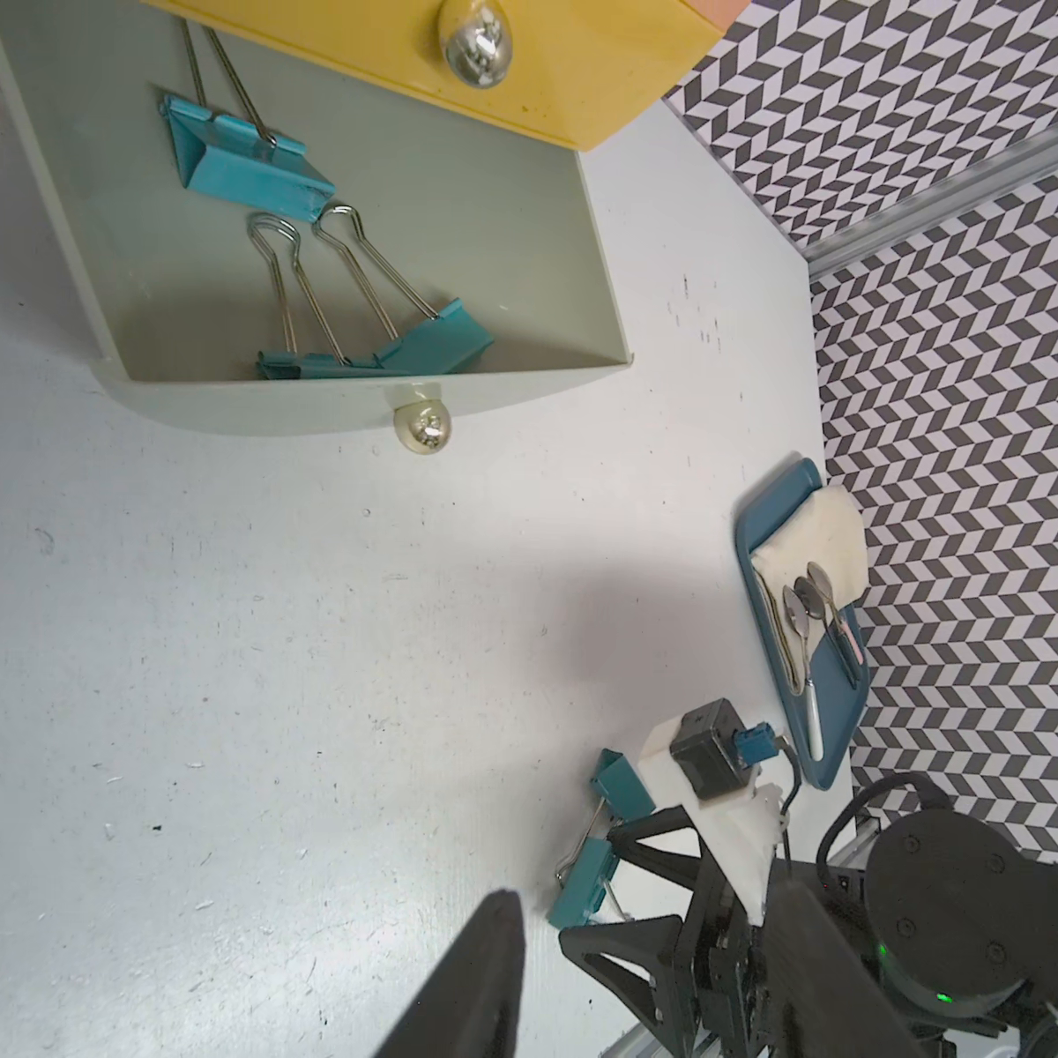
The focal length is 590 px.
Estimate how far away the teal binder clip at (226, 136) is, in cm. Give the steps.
Physical size ~ 4.3 cm
Edges: (179, 174), (258, 111)
Apparent size = sqrt((258 - 179)**2 + (174 - 111)**2) = 101 px
Distance from the camera = focal length * physical size / apparent size = 590 * 4.3 / 101 = 25.1 cm
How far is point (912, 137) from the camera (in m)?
0.66
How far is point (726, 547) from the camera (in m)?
0.57
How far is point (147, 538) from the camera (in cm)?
22.3
